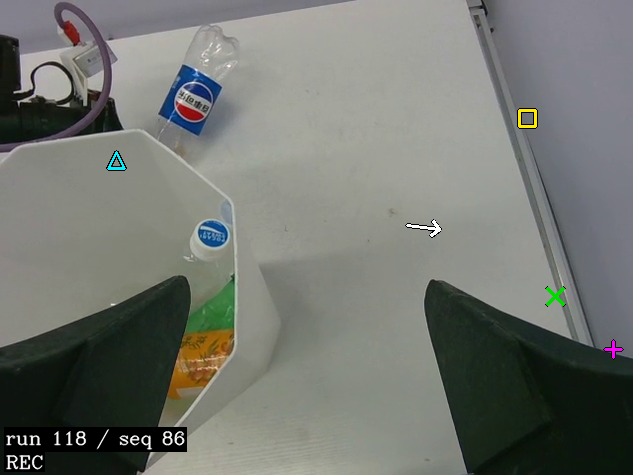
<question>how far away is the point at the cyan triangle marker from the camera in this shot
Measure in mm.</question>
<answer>274 millimetres.</answer>
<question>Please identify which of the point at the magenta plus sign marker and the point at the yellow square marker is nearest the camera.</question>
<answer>The point at the magenta plus sign marker.</answer>
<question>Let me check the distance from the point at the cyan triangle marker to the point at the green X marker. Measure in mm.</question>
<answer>495 millimetres.</answer>
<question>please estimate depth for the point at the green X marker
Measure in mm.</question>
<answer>473 millimetres.</answer>
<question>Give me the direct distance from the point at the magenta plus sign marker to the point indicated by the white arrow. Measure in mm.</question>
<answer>249 millimetres.</answer>
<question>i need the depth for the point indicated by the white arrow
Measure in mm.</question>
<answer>511 millimetres.</answer>
